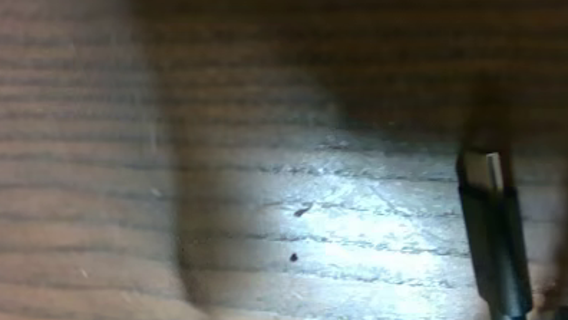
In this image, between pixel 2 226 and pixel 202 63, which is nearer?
pixel 202 63

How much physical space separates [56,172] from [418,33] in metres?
0.073

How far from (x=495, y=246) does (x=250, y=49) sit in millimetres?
54

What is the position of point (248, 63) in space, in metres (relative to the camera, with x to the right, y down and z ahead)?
(-0.005, -0.015, 0.078)

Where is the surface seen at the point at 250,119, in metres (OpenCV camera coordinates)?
(-0.005, -0.007, 0.083)

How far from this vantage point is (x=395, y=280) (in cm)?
9.3

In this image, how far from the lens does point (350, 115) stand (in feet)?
0.258

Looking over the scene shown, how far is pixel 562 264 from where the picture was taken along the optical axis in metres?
0.084

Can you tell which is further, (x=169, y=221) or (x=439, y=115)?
(x=169, y=221)

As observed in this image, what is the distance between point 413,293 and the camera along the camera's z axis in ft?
0.309

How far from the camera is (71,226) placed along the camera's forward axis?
0.337ft

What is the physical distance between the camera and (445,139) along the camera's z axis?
0.077 meters

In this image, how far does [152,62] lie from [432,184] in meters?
0.052

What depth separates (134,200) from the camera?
9.6cm

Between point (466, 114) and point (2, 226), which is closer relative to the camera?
point (466, 114)

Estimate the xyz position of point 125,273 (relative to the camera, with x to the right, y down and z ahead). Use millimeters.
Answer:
(-35, 25, 107)

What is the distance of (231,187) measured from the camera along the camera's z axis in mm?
90

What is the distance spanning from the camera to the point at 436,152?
0.078 meters

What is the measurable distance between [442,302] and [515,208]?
28 mm

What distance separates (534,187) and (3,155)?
0.328ft
